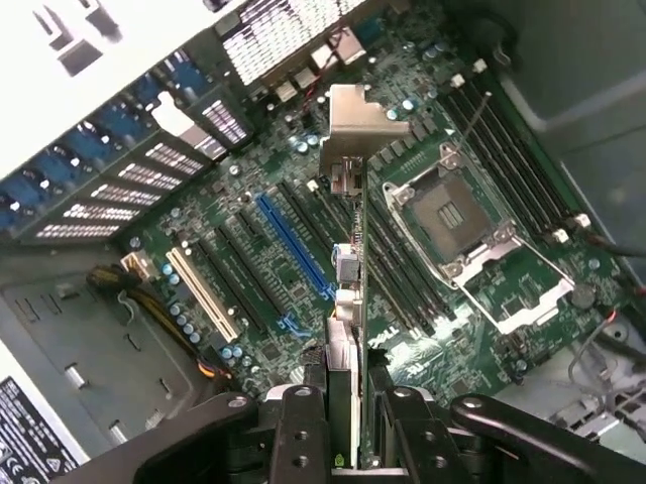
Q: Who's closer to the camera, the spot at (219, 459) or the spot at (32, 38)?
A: The spot at (219, 459).
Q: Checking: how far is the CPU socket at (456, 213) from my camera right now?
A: Roughly 31.8 cm.
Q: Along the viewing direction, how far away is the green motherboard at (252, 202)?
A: Roughly 32.0 cm.
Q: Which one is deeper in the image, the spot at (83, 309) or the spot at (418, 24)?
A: The spot at (418, 24).
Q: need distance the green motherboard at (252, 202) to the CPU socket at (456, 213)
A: Roughly 16.4 cm.
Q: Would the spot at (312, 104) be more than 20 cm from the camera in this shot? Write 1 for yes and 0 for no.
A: 1
